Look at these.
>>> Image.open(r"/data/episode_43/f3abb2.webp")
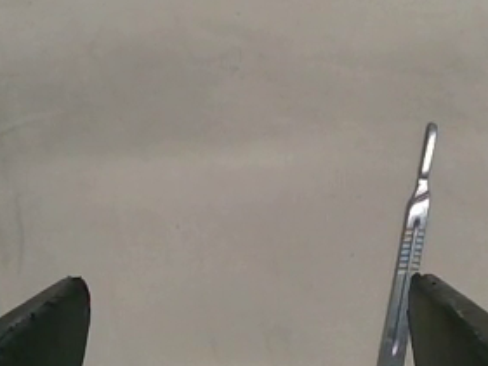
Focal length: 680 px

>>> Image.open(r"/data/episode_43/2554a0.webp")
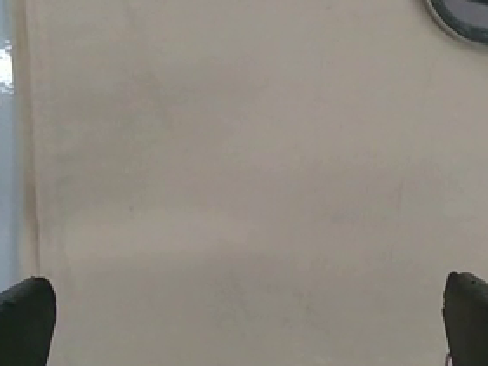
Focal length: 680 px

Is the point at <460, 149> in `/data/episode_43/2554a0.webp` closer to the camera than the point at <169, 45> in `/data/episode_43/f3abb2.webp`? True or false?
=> False.
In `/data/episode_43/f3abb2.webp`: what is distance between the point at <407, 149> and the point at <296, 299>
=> 8.0 cm.
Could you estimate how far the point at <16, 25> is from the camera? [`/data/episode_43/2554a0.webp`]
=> 27.8 cm.
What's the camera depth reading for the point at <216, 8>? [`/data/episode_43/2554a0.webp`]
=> 28.9 cm.
